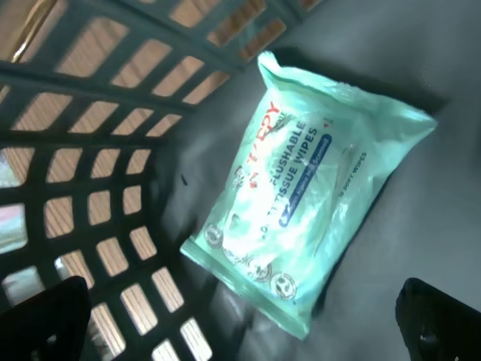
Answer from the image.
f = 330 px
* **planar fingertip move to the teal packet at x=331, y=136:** Right by 3.9 centimetres / up by 2.8 centimetres.
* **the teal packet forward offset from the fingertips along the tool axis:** 6.3 centimetres.
